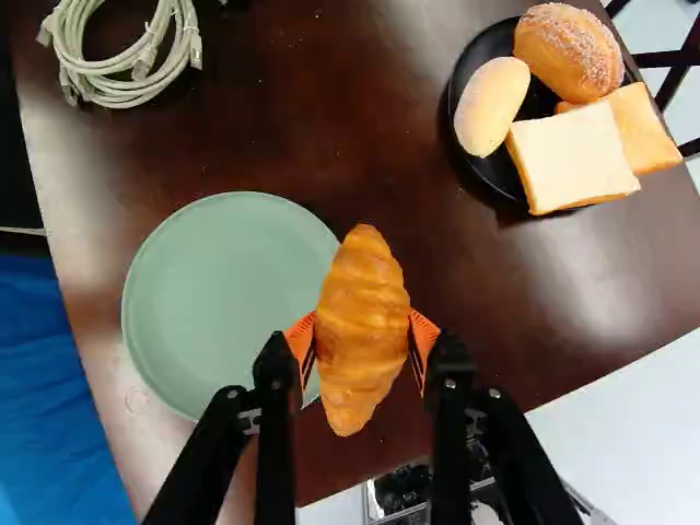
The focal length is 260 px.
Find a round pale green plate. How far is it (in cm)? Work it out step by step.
Location: (234, 267)
Endpoints: (146, 382), (286, 200)
Apparent size = √((286 - 146)² + (382 - 200)²) = 230 px
Real size ≈ 24.9 cm
Depth = focal length · real size / apparent size = 260 · 24.9 / 230 = 28.1 cm
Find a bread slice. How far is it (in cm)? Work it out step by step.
Location: (567, 155)
Endpoints: (518, 171), (621, 147)
Apparent size = √((621 - 518)² + (171 - 147)²) = 106 px
Real size ≈ 11.0 cm
Depth = focal length · real size / apparent size = 260 · 11.0 / 106 = 27.0 cm
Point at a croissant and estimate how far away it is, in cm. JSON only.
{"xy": [361, 330], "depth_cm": 15.2}
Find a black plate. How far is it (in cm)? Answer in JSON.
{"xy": [497, 170], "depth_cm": 31.2}
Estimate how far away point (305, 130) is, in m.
0.320
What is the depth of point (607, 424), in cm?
100.5
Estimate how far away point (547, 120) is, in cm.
28.8
